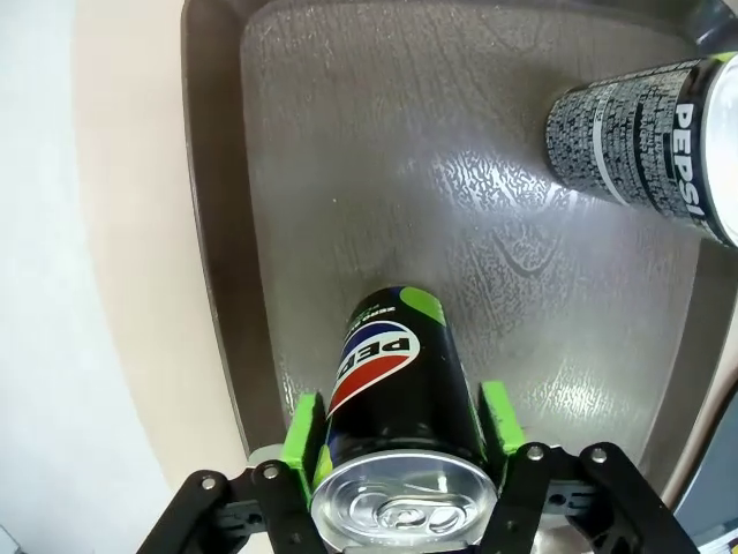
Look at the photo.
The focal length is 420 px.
[INFO] the point at x=316, y=166 depth (from camera): 18 cm
[INFO] depth of the point at x=585, y=478: 9 cm
[INFO] d_depth(the point at x=551, y=386, the point at x=379, y=119): 5 cm
[INFO] camera range to the point at x=584, y=296: 20 cm
[INFO] the point at x=136, y=115 camera distance: 17 cm
[INFO] depth reading for the point at x=328, y=283: 20 cm
